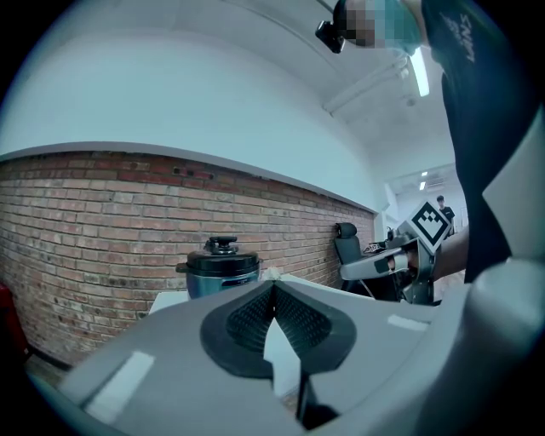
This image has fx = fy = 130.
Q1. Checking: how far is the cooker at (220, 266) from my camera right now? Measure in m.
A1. The depth is 0.310 meters.

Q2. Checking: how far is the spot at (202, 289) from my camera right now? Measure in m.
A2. The depth is 0.297 meters.

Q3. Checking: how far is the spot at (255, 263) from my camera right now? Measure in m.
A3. The depth is 0.387 meters.

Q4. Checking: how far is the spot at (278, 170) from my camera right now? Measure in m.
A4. The depth is 0.790 meters.

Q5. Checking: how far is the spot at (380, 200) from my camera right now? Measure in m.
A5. The depth is 2.222 meters.

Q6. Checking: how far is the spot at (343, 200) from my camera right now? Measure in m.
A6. The depth is 1.415 meters.

